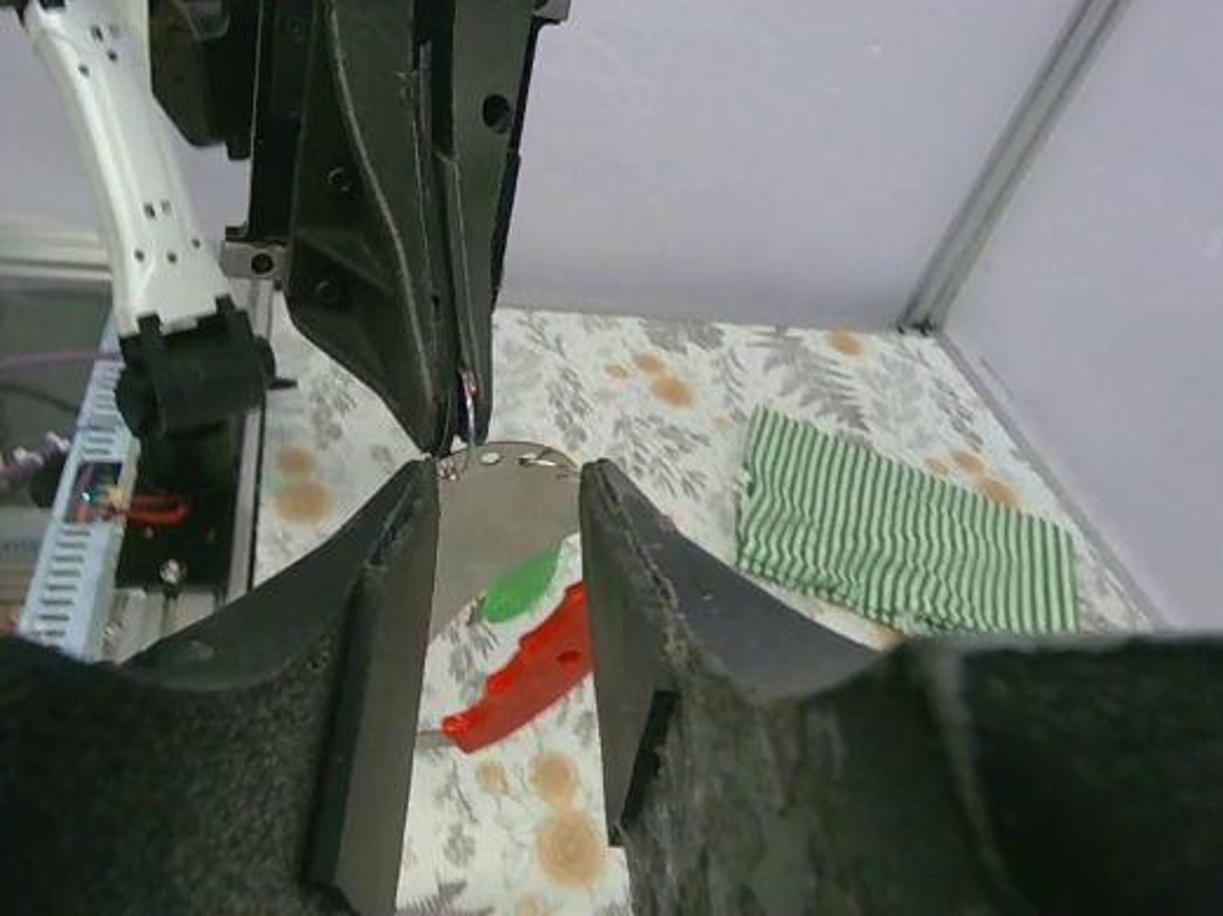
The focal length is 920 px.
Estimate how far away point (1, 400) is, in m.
0.69
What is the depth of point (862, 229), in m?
0.98
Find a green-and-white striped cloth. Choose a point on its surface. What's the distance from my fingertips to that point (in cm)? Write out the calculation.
Where the fingertips would meet: pixel (511, 478), depth ~ 14.9 cm
Green-and-white striped cloth: pixel (848, 527), depth ~ 72.9 cm
Ahead = object depth - fingertip depth = 72.9 - 14.9 = 58.0 cm
Right of the fingertips ~ 26.6 cm
Down from the fingertips ~ 11.2 cm
Total distance = sqrt(ahead**2 + right**2 + down**2) = sqrt(58.0**2 + 26.6**2 + 11.2**2) = 64.8 cm
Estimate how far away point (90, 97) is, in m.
0.52
